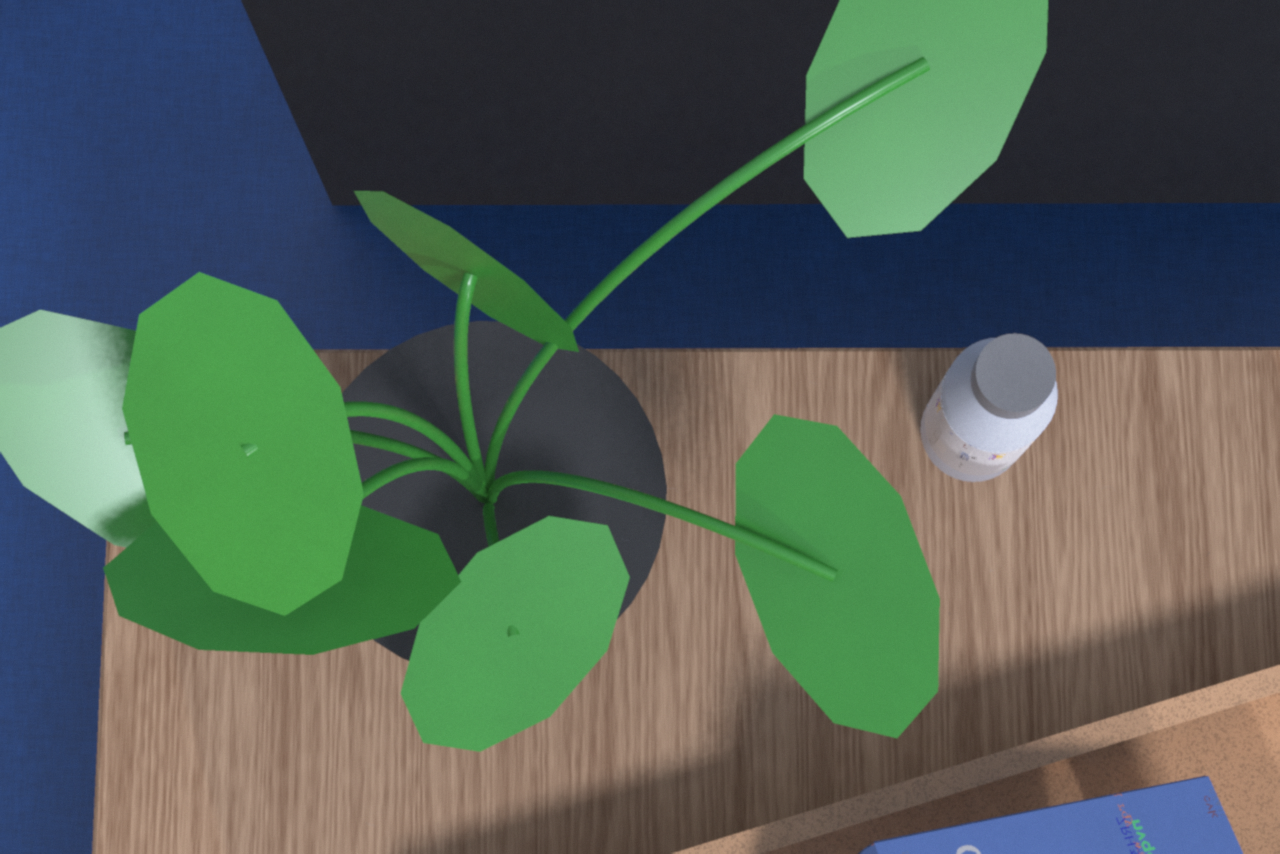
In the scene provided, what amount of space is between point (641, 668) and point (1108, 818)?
21.6 cm

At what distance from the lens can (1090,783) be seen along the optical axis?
892 mm

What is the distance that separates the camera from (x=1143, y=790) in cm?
78.0

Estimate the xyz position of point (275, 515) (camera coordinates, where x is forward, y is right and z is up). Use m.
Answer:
(0.554, -0.092, -0.022)

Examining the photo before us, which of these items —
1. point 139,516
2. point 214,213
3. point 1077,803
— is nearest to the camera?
point 139,516

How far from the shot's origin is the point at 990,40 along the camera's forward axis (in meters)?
0.575

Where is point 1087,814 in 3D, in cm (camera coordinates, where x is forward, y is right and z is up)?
(76.3, 15.5, -13.5)

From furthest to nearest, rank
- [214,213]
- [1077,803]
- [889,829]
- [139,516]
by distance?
[214,213] → [889,829] → [1077,803] → [139,516]

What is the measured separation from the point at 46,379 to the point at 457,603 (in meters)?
0.165

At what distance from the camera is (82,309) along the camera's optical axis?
166.6 cm

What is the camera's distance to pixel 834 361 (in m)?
0.931

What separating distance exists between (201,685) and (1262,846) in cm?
43.6

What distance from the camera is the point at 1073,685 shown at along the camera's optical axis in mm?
903

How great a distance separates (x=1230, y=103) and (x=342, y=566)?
105.4 centimetres

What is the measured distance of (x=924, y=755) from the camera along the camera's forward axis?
89.7 centimetres

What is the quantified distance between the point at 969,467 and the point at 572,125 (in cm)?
67.9

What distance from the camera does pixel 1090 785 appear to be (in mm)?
892

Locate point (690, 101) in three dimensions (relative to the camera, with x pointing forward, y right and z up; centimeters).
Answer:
(146.2, 3.4, 21.7)

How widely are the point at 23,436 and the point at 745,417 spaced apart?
37.2 centimetres

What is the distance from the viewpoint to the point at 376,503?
0.798 metres

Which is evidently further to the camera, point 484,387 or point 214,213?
point 214,213

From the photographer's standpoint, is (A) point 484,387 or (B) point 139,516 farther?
(A) point 484,387
